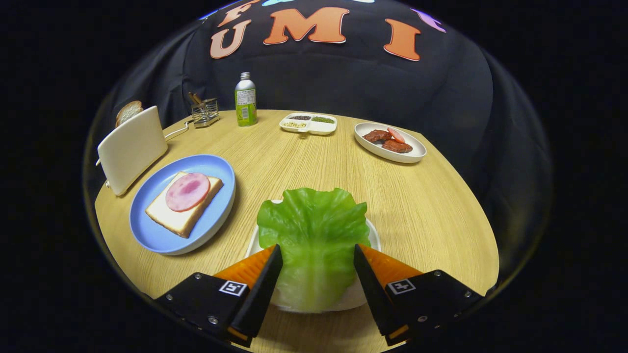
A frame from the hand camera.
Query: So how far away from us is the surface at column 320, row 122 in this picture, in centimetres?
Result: 43.9 centimetres
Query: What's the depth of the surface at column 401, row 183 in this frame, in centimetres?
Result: 26.9 centimetres
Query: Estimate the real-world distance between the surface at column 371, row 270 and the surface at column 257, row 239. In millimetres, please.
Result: 120 millimetres
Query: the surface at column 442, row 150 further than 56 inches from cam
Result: nope
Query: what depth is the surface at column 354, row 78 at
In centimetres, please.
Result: 50.9 centimetres
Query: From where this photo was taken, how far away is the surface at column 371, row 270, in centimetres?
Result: 9.4 centimetres
